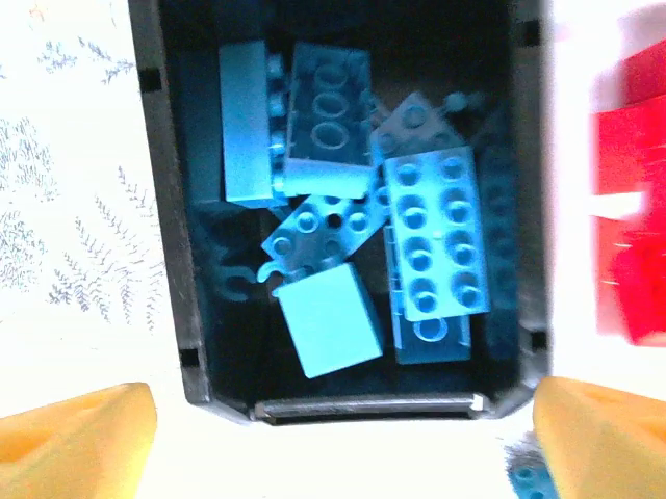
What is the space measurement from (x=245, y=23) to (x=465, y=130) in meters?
0.09

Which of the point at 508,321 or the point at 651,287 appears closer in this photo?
the point at 508,321

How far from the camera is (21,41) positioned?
0.20m

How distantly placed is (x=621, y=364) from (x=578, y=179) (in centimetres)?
13.4

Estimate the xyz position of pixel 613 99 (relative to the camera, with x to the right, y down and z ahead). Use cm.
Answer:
(12.1, -6.6, 17.5)

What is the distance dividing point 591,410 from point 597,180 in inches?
4.40

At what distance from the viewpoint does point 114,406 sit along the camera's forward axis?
0.259 feet

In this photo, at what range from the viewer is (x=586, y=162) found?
0.362 feet

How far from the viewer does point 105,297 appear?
0.22 metres

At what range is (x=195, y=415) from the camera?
225 mm

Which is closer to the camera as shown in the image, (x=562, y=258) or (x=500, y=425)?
(x=562, y=258)

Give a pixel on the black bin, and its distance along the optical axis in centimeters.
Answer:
(167, 208), 12.4 centimeters

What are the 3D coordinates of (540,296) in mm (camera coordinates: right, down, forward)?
(60, 14, 118)

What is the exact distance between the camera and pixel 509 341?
0.13 m

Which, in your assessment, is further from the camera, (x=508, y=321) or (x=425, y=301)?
(x=425, y=301)

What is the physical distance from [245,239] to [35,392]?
0.17m

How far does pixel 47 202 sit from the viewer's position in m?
0.21

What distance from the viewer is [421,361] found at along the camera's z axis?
0.18m
